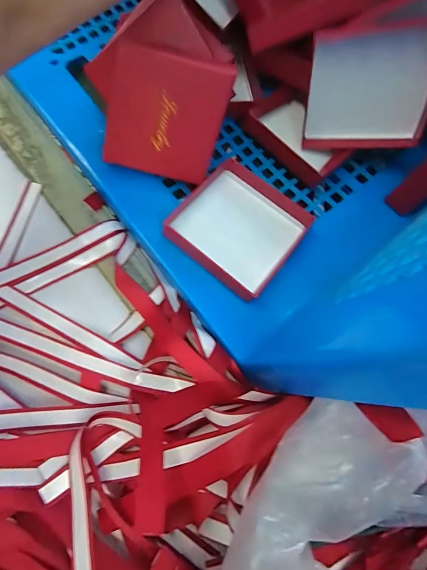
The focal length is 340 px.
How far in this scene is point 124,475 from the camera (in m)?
0.24

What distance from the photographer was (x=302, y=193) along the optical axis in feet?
1.07

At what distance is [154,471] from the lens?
0.23m

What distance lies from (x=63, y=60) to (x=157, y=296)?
0.26 metres

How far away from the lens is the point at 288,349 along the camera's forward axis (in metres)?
0.27

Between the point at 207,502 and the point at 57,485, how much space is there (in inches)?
3.97

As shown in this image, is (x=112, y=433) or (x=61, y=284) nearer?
(x=112, y=433)

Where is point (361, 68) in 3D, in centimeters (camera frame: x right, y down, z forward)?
(11.4, -17.5, 28.1)

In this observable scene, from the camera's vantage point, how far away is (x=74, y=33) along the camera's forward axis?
0.31 metres

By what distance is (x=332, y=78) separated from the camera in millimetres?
290

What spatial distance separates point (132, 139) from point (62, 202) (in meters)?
0.09

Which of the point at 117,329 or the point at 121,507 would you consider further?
the point at 117,329

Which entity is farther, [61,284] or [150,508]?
[61,284]

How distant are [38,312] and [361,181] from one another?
1.030 ft

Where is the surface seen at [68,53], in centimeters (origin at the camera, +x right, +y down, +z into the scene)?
(-15.0, -23.8, 30.6)

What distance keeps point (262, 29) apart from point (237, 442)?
1.007 ft

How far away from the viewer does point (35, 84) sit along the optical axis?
0.943 feet

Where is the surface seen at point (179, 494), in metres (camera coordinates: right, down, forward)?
(-0.025, 0.132, 0.225)

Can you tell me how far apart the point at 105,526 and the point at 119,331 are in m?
0.13

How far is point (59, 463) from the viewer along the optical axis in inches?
9.07

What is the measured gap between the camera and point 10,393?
0.24 metres
